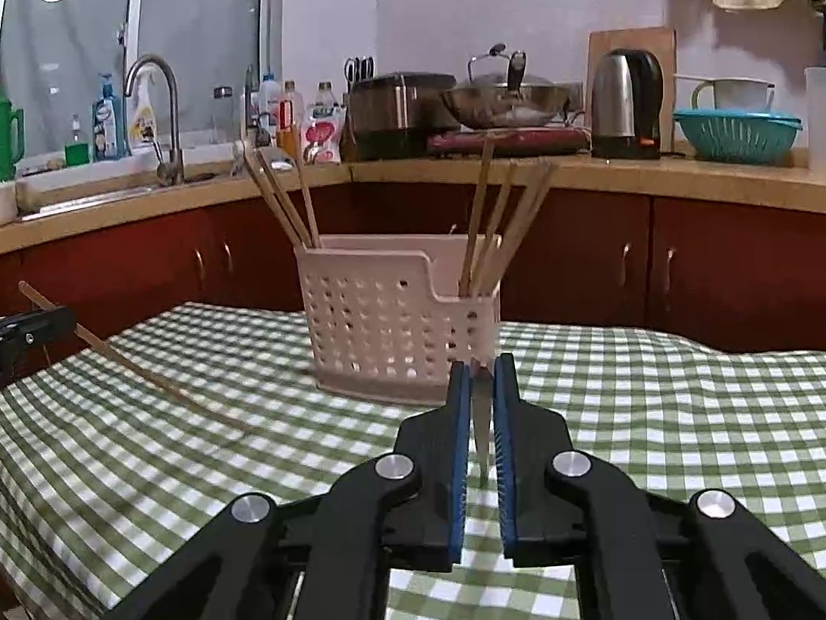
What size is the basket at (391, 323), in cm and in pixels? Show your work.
Real size: about 15.9 cm
Opposite edges: (398, 234), (398, 402)
Apparent size = 402 - 234 = 168 px
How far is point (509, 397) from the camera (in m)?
0.105
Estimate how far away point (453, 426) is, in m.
0.096
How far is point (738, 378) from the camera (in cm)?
41.9
